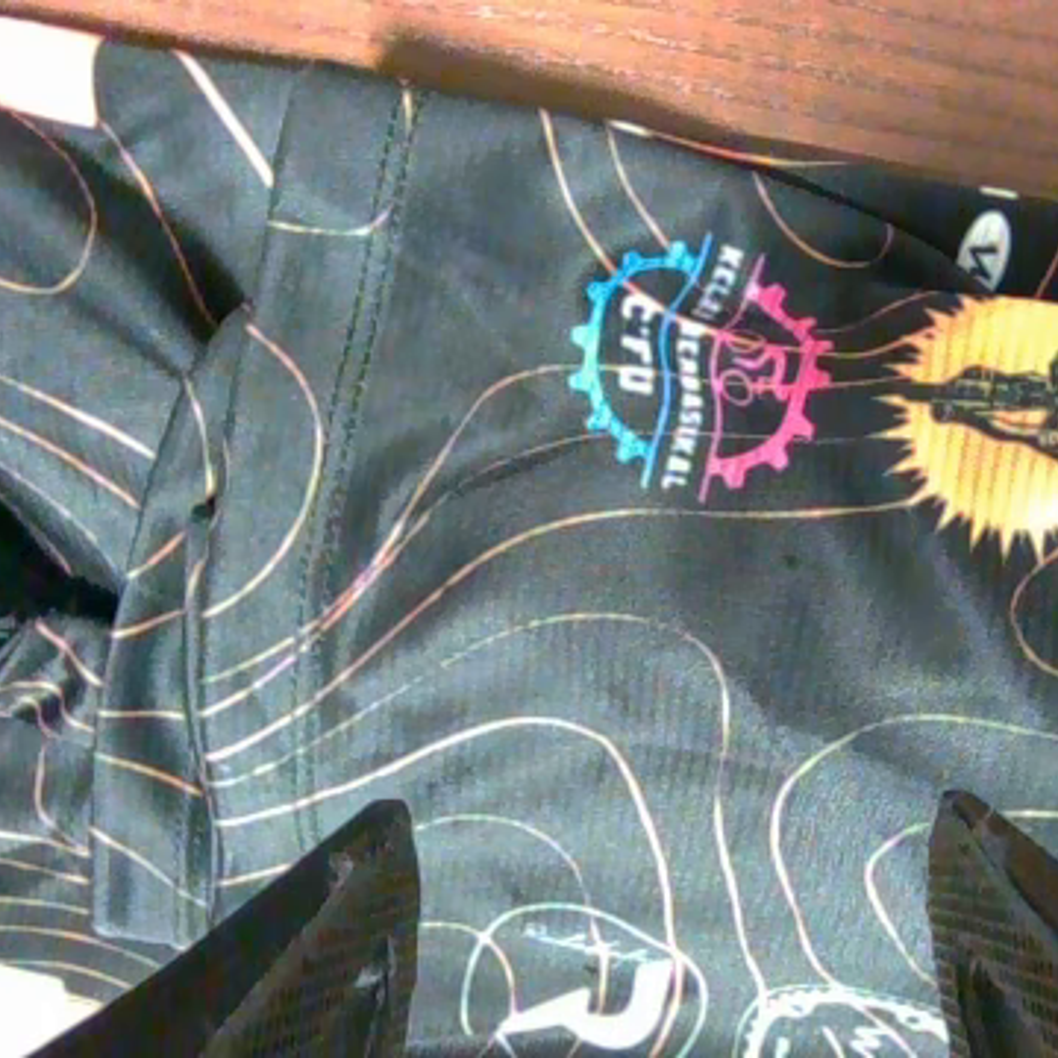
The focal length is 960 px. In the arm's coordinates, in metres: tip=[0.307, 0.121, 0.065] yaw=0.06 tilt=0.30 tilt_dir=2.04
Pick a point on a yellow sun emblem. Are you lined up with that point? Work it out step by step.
Yellow sun emblem: pixel (1033, 392)
Where the gripper would land: (708, 706)
Offset right in the picture ≈ 0.043 m
Offset up in the picture ≈ 0.048 m
Picture right, in the arm's axes = (cos(yaw), sin(yaw)) = (cos(0.06), sin(0.06)) = (0.998, 0.060)
Picture up, in the arm's axes = (-sin(yaw), cos(yaw)) = (-0.060, 0.998)
Move = offset right · picture right + offset up · picture up = 0.043 · (0.998, 0.060) + 0.048 · (-0.060, 0.998) = (0.040, 0.050) m
Target = tip + move = (0.307, 0.121) + (0.040, 0.050) = (0.347, 0.171) m
Distance to move = √(0.040² + 0.050²) = 0.064 m
Lined up (within 0.02 m)? 0.064 ≥ 0.02, so no
